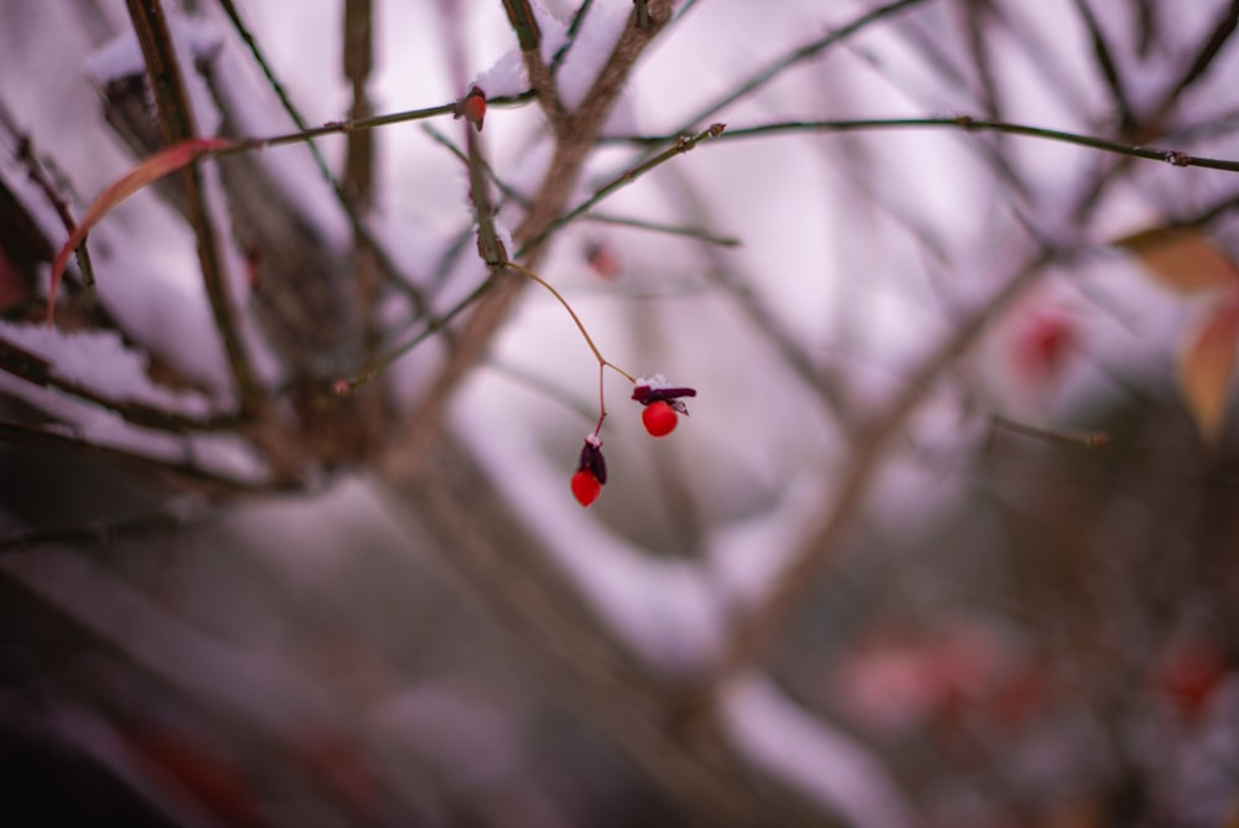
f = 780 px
range to point (579,77): 0.147 m
camera depth of the berry stem at (575,321): 0.139 m
sensor-to-red leaf at (124,192) distance: 0.130 m
estimated depth of point (591,62): 0.145 m
farther target (point (354,45), point (434,267)): point (434,267)
line length the berry stem at (575,321) to the red leaf at (124,192): 0.078 m
point (434,267) to point (591,62) straight line: 0.077 m
